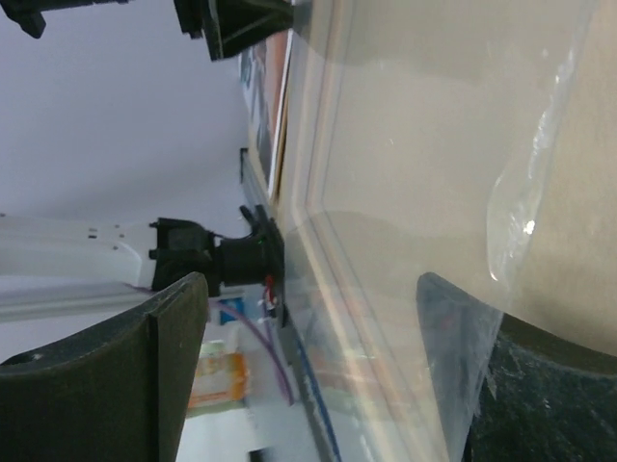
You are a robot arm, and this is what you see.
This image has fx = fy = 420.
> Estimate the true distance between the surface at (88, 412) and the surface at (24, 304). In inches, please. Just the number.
35.3
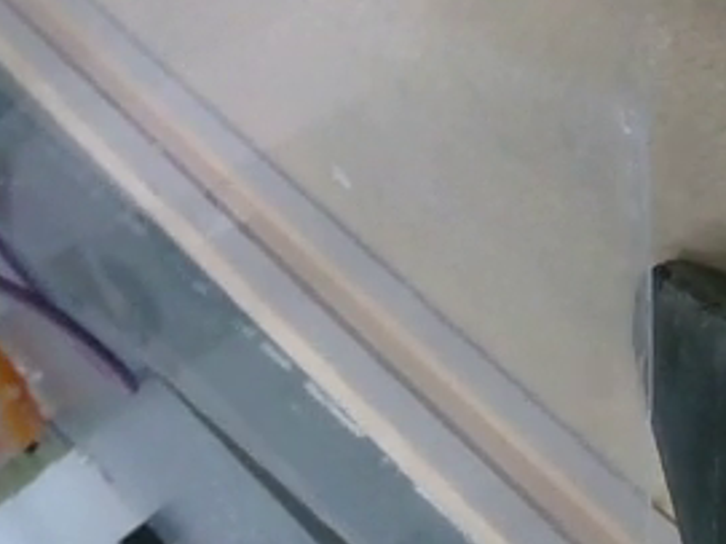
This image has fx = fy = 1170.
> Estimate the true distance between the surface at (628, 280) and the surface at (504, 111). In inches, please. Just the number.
1.1
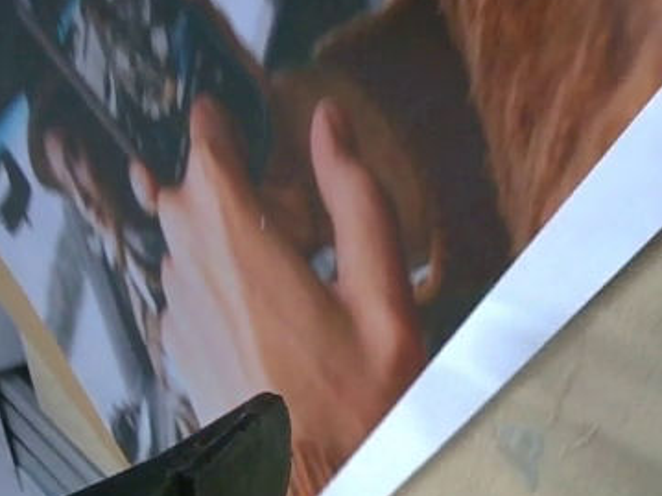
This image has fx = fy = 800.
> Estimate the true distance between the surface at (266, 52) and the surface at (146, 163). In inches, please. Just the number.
3.3
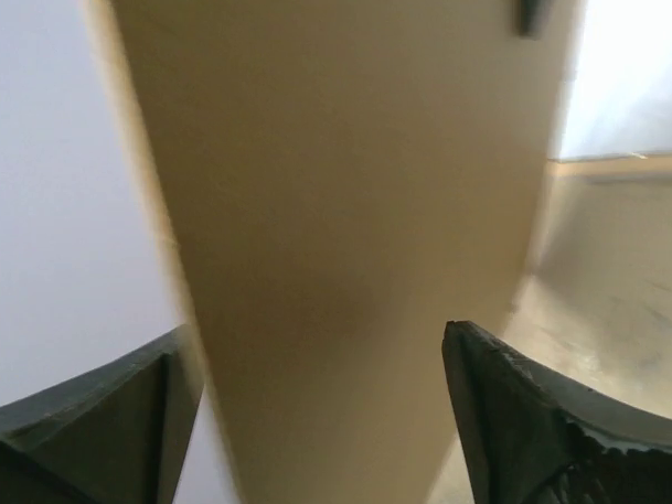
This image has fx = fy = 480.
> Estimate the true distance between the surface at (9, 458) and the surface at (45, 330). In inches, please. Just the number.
22.0
